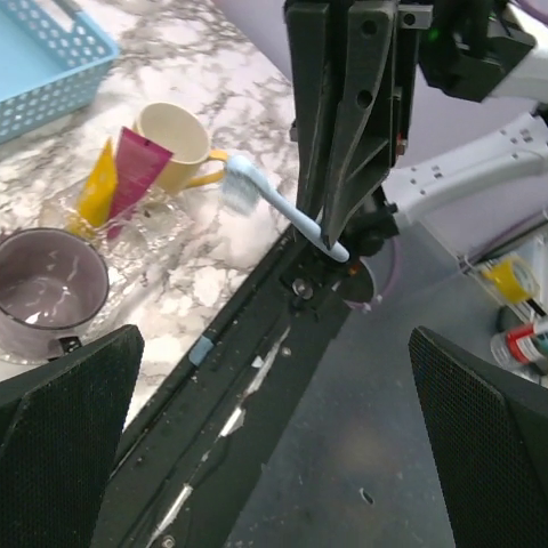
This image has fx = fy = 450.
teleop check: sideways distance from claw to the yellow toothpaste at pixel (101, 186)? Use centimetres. Should be 15 centimetres to the left.
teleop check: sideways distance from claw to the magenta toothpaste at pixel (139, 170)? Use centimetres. Should be 13 centimetres to the left.
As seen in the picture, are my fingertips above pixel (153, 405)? Yes.
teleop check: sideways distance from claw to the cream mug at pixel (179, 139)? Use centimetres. Should be 12 centimetres to the left.
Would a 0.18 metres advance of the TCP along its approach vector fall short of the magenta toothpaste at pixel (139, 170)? Yes.
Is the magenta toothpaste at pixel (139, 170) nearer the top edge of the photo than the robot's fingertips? Yes.
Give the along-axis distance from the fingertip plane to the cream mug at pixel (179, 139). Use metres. Roughly 0.37 metres ahead of the tips.
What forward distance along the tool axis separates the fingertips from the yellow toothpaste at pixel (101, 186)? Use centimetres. 21 centimetres forward.
